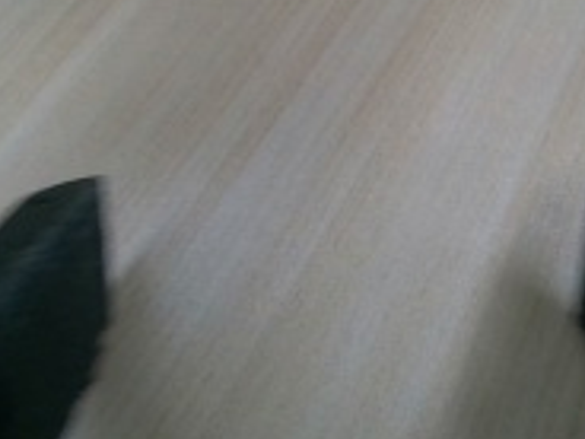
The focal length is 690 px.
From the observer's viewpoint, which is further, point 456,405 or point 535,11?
point 535,11

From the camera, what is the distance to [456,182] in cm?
11.7

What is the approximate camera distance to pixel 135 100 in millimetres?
123

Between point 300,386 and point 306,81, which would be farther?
point 306,81

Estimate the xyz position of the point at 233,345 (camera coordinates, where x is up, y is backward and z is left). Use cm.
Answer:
(-1.9, -10.6, 0.9)

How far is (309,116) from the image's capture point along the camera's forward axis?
122mm

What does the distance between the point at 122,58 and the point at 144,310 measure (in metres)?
0.05

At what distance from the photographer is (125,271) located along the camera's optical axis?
0.11m

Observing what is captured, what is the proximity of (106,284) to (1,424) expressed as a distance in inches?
1.32

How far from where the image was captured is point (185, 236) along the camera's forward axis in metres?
0.11

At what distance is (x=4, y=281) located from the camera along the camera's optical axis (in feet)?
0.21

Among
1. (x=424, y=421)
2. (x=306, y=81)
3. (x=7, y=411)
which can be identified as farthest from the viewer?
(x=306, y=81)

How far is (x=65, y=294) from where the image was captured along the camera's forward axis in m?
0.08

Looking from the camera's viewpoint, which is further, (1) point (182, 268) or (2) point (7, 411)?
(1) point (182, 268)

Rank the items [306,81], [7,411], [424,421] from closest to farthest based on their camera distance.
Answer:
[7,411] < [424,421] < [306,81]

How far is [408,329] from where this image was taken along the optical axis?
10.7 cm

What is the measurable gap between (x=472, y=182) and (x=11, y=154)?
79mm

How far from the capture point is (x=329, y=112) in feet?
0.40

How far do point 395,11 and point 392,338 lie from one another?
0.06m

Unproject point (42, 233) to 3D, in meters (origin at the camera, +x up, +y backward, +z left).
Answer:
(-0.001, -0.074, 0.027)

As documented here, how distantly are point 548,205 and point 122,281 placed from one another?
0.07 meters

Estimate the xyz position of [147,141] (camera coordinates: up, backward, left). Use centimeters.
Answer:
(1.4, -11.9, 2.5)
